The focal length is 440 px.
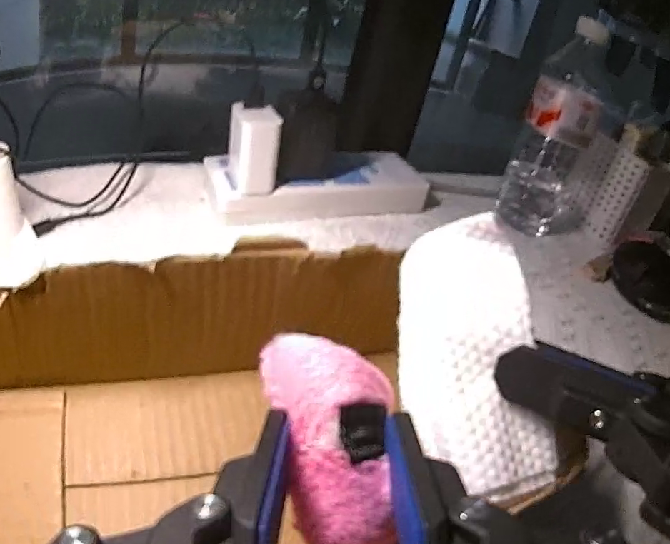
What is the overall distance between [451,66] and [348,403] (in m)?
0.527

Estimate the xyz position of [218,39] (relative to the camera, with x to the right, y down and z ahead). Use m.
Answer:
(-0.116, -0.238, 0.389)

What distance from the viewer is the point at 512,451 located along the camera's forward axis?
0.124 m

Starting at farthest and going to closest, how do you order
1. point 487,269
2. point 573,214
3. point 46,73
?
point 573,214
point 46,73
point 487,269

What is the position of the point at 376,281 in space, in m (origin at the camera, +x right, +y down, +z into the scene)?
(0.020, 0.005, 0.211)

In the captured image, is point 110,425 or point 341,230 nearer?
point 110,425

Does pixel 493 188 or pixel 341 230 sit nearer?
pixel 341 230

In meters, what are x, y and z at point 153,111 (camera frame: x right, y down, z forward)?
(-0.178, -0.163, 0.390)

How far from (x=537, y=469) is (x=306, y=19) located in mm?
457

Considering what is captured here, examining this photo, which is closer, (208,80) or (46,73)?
(46,73)

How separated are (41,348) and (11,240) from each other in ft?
0.432

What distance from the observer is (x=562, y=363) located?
118mm

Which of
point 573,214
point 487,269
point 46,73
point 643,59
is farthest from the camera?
point 643,59

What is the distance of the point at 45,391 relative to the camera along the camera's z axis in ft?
0.562

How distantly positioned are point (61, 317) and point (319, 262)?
0.382 ft

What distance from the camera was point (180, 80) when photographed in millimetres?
390

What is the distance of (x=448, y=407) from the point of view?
13.5 cm

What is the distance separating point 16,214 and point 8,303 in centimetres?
14.0

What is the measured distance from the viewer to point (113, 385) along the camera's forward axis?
0.188 metres

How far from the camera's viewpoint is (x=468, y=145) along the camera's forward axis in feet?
1.800

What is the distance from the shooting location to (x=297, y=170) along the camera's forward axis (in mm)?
326

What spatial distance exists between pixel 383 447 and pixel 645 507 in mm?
70

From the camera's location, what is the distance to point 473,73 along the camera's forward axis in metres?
0.532
